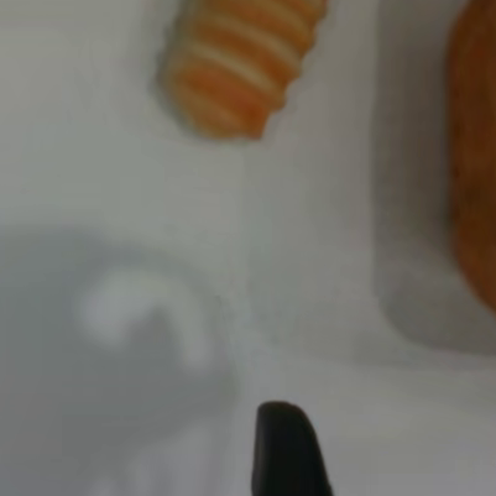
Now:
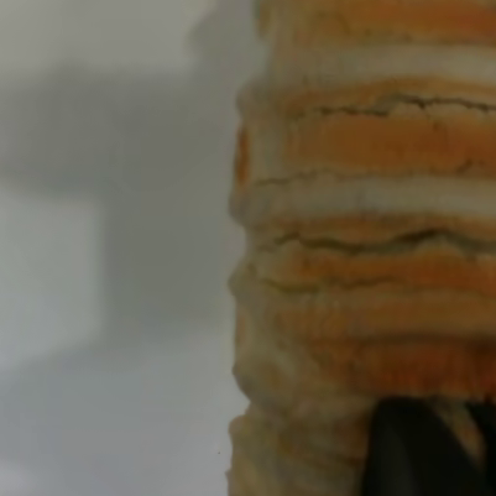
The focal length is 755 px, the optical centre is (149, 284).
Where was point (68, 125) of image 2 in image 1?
out of view
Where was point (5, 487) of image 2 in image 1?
[9, 110]
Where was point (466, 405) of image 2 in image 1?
moved
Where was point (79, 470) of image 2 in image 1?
[55, 114]
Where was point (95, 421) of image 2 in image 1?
[73, 87]
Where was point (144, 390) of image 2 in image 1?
[106, 77]
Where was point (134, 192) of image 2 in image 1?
out of view
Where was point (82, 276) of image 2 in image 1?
out of view
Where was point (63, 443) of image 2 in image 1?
[51, 94]
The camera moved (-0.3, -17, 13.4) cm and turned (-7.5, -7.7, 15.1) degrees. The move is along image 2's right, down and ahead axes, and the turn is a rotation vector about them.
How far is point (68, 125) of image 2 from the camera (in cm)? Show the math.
Same point in image 1: out of view, so can't triangulate
Depth by eye ≈ 19.5 cm
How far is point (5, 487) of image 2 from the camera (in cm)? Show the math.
Same point in image 1: (9, 110)
Lens distortion: small
Without the rotation = (9, 110) rotated by (7.5, 7.7, -15.1) degrees = (54, 38)
Shift in y = 38 - 487 = -449 px
Pixels from centre = 38 - 284 = -246 px
Depth = (focal length × move down - pixels from centre × move ahead) / shift = (755 × (-17) - (-246) × 13.4) / (-449) = (-12835 - (-3296.4)) / (-449) = -9538.6 / (-449) = 21.2 cm
